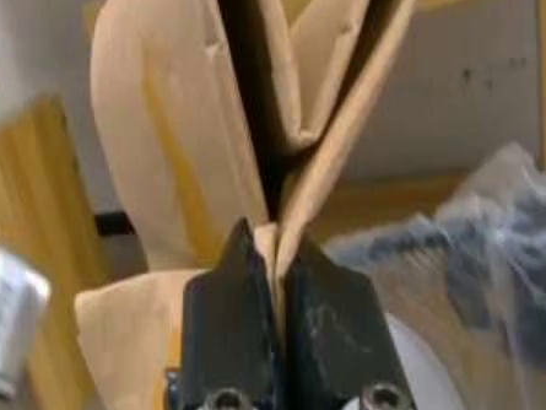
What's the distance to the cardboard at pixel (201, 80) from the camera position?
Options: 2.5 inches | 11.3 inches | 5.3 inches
5.3 inches
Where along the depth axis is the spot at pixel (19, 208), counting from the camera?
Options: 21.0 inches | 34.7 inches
34.7 inches
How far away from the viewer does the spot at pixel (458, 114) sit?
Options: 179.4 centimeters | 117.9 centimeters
117.9 centimeters
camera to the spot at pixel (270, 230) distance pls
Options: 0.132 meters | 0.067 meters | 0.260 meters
0.132 meters
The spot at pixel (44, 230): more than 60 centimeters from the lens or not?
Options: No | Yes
Yes
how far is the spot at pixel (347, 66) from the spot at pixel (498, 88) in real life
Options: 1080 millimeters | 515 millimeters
1080 millimeters
